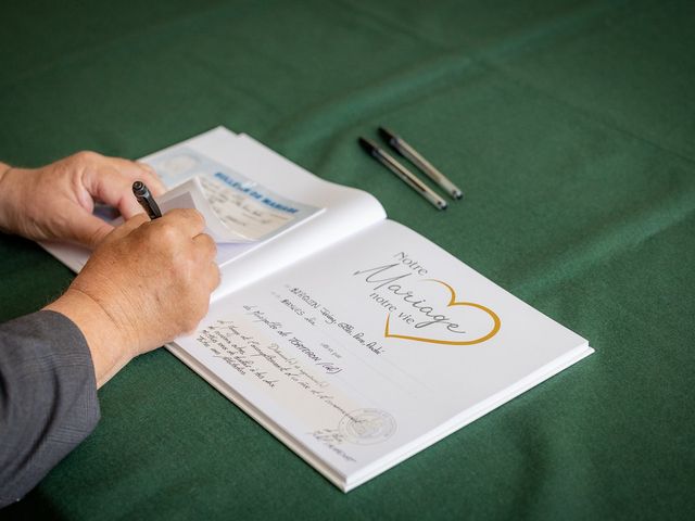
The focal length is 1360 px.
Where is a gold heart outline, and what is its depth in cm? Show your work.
Pixel: (450, 305)
Endpoints: (383, 331), (498, 317)
Span in pixels = √((498 − 383)² + (331 − 317)²) = 116 px
True span ≈ 9.6 cm
Depth = focal length × true span / span in pixels = 1360 × 9.6 / 116 = 112.6 cm
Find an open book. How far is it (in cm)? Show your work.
Pixel: (343, 315)
Endpoints: (143, 159), (495, 406)
Span in pixels = √((495 − 143)² + (406 − 159)²) = 430 px
True span ≈ 35.6 cm
Depth = focal length × true span / span in pixels = 1360 × 35.6 / 430 = 112.6 cm
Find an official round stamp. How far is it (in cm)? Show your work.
Pixel: (367, 427)
Endpoints: (338, 428), (395, 424)
Span in pixels = √((395 − 338)² + (428 − 424)²) = 57 px
True span ≈ 4.4 cm
Depth = focal length × true span / span in pixels = 1360 × 4.4 / 57 = 105.0 cm
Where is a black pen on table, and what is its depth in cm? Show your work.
Pixel: (402, 173)
Endpoints: (359, 138), (445, 207)
Span in pixels = √((445 − 359)² + (207 − 138)²) = 110 px
True span ≈ 10.9 cm
Depth = focal length × true span / span in pixels = 1360 × 10.9 / 110 = 134.8 cm
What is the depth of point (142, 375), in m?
1.102
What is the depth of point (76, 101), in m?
1.515
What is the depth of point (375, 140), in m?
1.422
